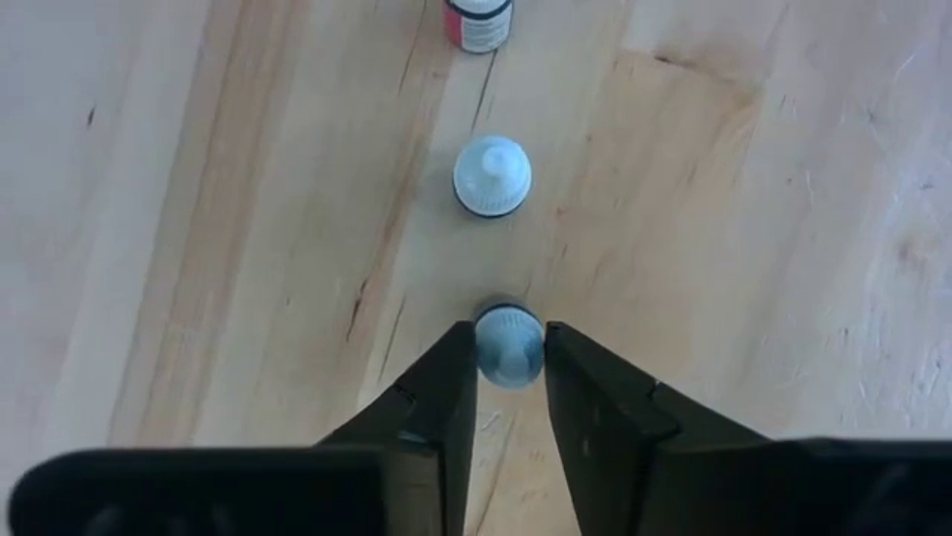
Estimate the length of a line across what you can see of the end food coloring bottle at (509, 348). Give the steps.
True size ≈ 2.0 cm
Endpoints: (509, 304), (509, 387)
Apparent size = 387 − 304 = 83 px
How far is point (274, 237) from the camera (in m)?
0.14
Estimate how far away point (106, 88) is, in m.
0.14
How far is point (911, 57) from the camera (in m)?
0.14
